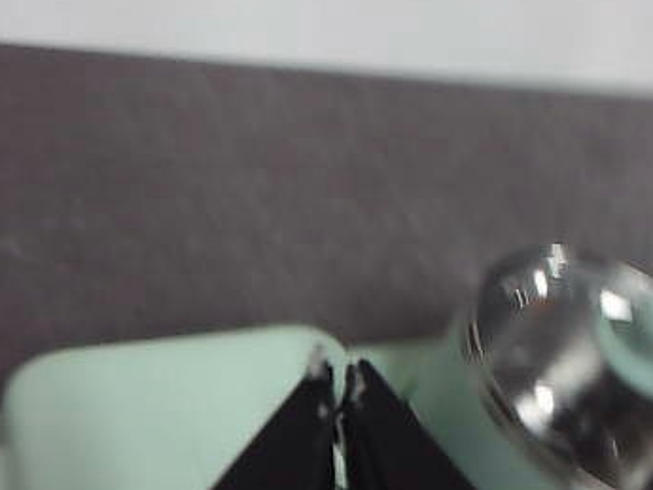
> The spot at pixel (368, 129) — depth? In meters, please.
Its depth is about 0.771 meters.
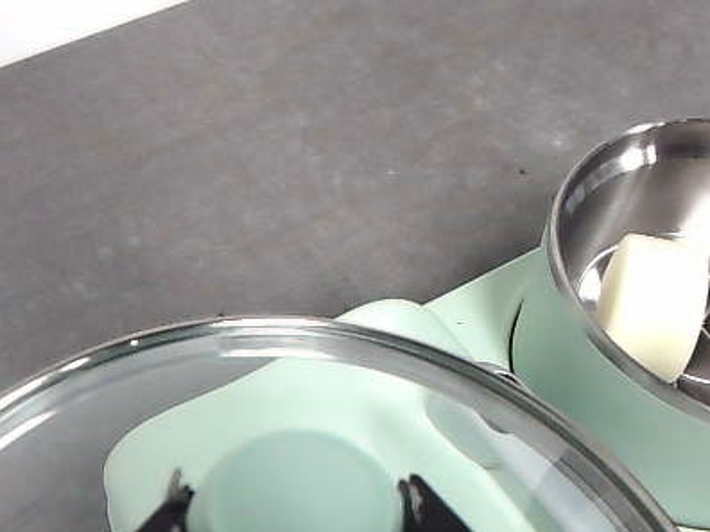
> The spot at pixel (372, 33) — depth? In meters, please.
Its depth is about 0.639 meters.
